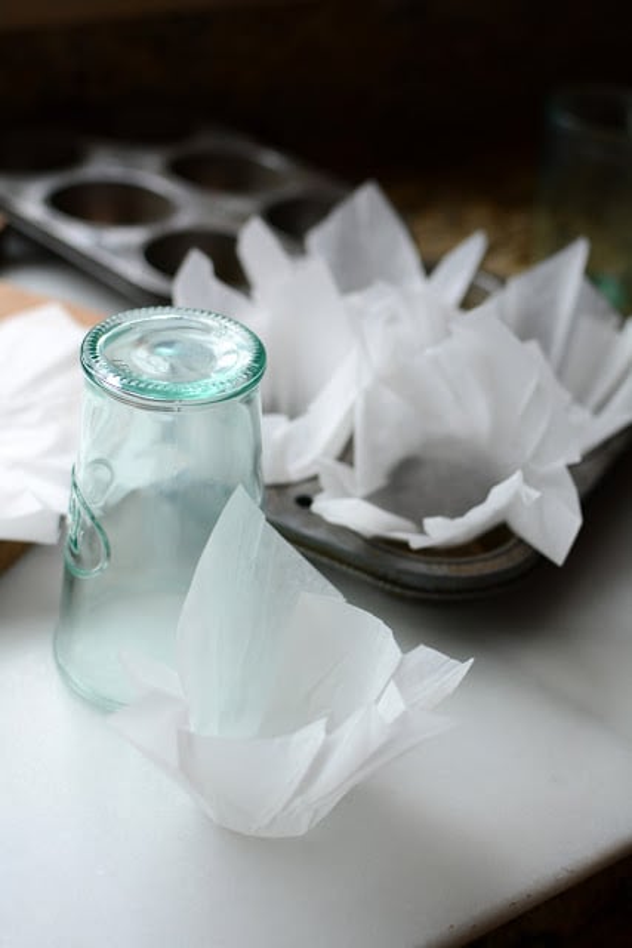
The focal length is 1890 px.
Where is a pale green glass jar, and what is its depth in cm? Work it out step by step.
Location: (150, 482)
Edges: (93, 701), (194, 310)
Size in the image = √((194 - 93)² + (701 - 310)²) = 404 px
Physical size ≈ 12.1 cm
Distance from the camera = focal length × physical size / size in the image = 1890 × 12.1 / 404 = 56.6 cm
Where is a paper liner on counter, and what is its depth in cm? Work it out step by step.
Location: (280, 688)
Edges: (191, 584), (360, 779)
Size in the image = √((360 - 191)² + (779 - 584)²) = 258 px
Physical size ≈ 7.4 cm
Distance from the camera = focal length × physical size / size in the image = 1890 × 7.4 / 258 = 54.2 cm
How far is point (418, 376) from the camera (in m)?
0.66
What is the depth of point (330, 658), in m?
0.55
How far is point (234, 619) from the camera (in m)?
0.55
